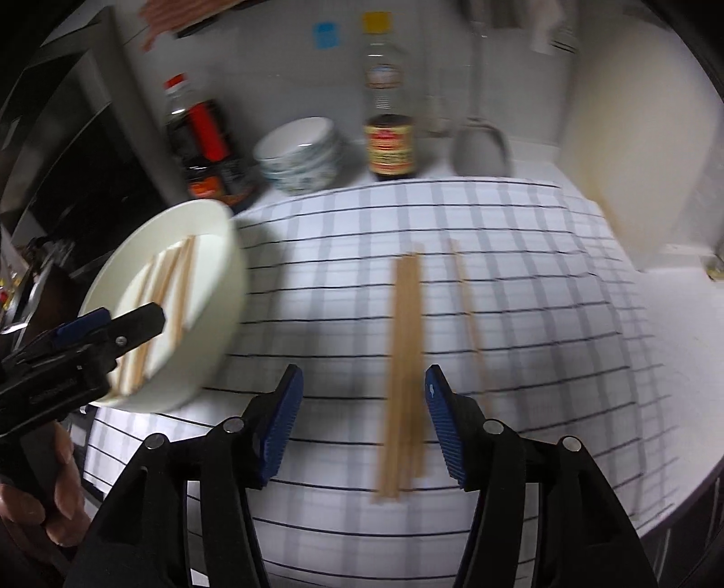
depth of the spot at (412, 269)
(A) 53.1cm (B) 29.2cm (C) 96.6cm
B
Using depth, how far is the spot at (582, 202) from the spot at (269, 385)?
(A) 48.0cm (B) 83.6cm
A
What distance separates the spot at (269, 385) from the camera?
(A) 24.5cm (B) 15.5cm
A
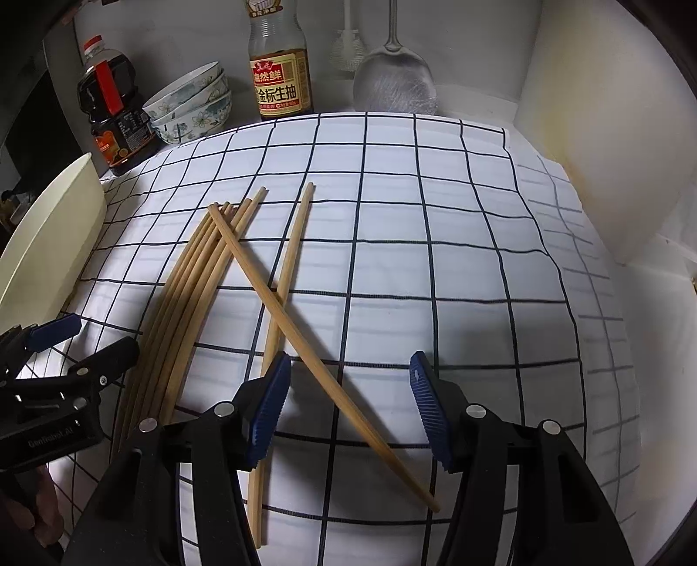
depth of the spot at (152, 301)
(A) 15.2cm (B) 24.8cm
A
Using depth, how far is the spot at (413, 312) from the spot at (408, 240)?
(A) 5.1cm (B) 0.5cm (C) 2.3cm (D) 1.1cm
A
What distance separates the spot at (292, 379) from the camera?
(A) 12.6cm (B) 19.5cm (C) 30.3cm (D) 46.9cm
A
